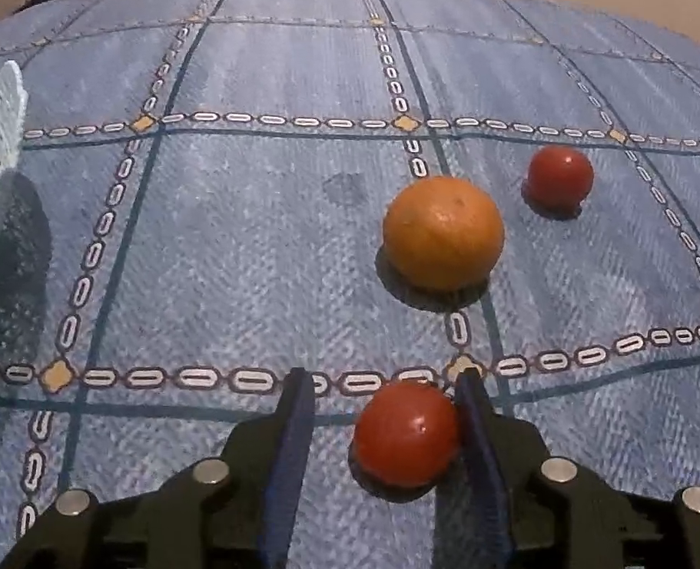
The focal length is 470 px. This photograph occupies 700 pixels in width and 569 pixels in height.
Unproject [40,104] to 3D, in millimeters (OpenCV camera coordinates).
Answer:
(-177, -98, 212)

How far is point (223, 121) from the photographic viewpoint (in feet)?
0.678

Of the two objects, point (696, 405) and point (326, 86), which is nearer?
point (696, 405)

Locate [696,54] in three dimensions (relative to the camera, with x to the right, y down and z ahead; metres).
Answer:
(0.352, -0.234, 0.345)

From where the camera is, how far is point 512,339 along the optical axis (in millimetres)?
148

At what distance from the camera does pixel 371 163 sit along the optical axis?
199 mm

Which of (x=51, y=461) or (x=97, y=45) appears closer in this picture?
(x=51, y=461)

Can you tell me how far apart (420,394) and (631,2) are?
129.0 centimetres

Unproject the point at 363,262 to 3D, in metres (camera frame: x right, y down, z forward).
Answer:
(0.005, -0.008, 0.164)

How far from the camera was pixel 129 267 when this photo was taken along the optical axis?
0.153m

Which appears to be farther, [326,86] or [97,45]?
[97,45]

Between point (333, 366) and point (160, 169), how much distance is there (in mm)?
114

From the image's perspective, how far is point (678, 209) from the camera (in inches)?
7.77

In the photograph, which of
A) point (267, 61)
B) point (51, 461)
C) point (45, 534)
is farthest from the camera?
point (267, 61)

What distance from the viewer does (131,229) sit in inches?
6.45

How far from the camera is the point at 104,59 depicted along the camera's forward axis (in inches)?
9.52

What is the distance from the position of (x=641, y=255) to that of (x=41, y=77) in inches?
13.56

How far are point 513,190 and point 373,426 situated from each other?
13.3 cm

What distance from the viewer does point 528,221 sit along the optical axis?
0.184 m

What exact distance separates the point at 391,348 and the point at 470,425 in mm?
51

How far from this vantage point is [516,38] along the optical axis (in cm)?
30.8

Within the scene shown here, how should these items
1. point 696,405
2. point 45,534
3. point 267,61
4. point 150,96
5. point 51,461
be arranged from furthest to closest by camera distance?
1. point 267,61
2. point 150,96
3. point 696,405
4. point 51,461
5. point 45,534
